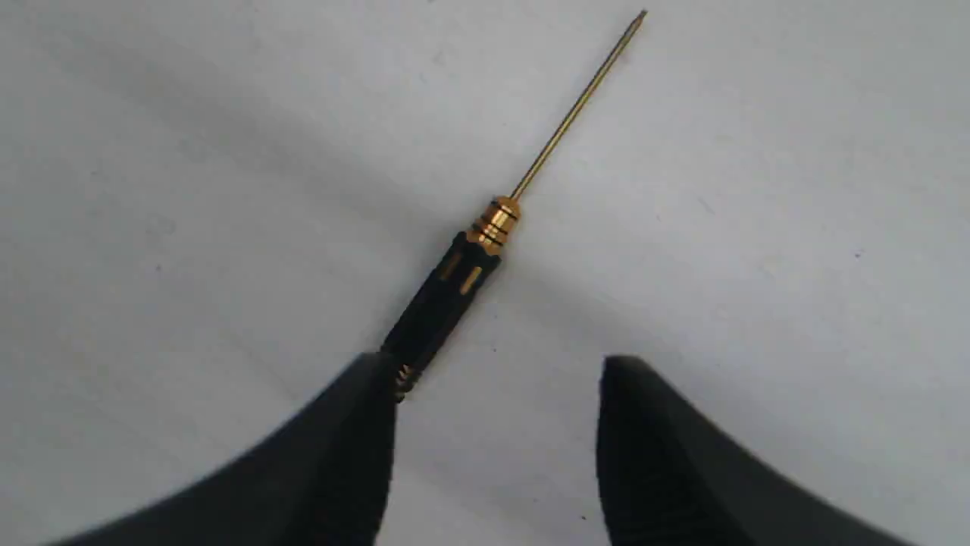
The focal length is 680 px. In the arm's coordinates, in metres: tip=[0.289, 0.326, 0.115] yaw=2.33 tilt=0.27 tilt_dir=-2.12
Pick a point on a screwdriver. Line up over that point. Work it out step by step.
Screwdriver: at (419, 334)
Spot straight below the gripper: (518, 286)
Gap right in the image ≈ -0.036 m
Gap up in the image ≈ -0.017 m
Image right, in the arm's axes = (cos(yaw), sin(yaw)) = (cos(2.33), sin(2.33)) = (-0.688, 0.725)
Image up, in the arm's axes = (-sin(yaw), cos(yaw)) = (-0.725, -0.688)
Move = gap right × image right + gap up × image up = -0.036 × (-0.688, 0.725) + (-0.017) × (-0.725, -0.688) = (0.037, -0.014) m
New position = tip + move = (0.289, 0.326) + (0.037, -0.014) = (0.326, 0.312) m
Length of the move = √(0.037² + (-0.014)²) = 0.040 m
Lined up already (within 0.02 m)? 0.040 ≥ 0.02, so no
